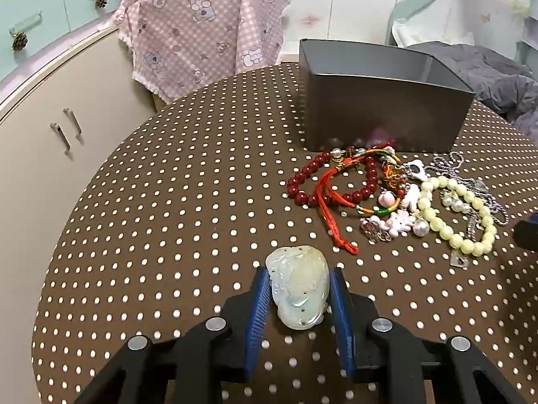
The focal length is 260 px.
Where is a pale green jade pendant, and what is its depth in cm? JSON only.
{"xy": [298, 284], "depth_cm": 11.1}
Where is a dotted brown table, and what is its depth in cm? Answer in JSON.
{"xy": [170, 203], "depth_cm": 17.1}
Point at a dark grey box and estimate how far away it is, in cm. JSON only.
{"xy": [383, 96], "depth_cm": 17.1}
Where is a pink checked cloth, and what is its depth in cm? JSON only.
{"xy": [200, 45], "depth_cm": 74.7}
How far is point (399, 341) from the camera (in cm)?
6.4
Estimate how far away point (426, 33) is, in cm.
123.8
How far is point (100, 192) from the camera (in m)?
0.174
